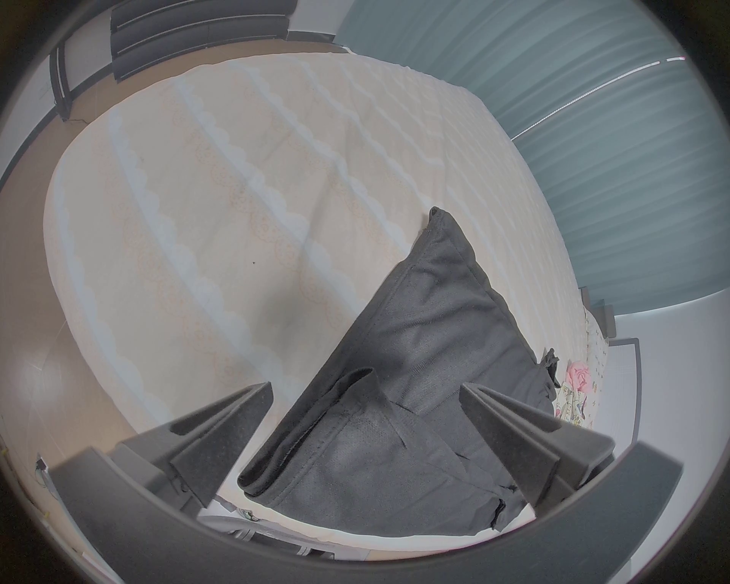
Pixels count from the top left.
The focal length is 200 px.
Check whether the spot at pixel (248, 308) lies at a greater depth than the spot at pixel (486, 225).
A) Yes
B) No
B
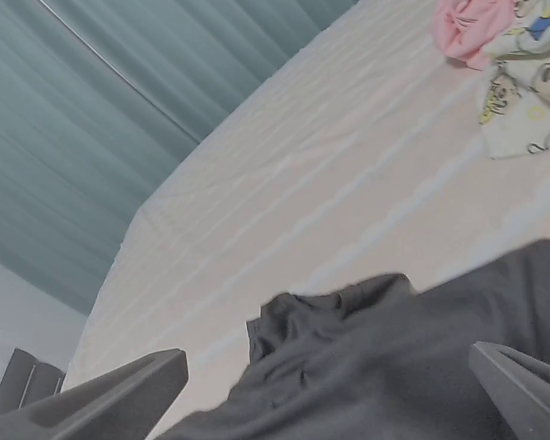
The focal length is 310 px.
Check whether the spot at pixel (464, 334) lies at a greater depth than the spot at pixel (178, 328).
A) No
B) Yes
A
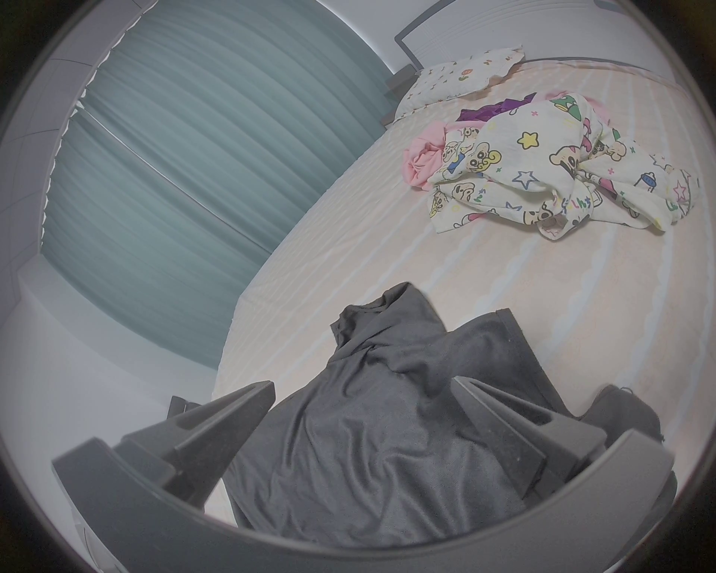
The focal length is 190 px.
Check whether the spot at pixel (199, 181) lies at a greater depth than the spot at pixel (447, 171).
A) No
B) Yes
B
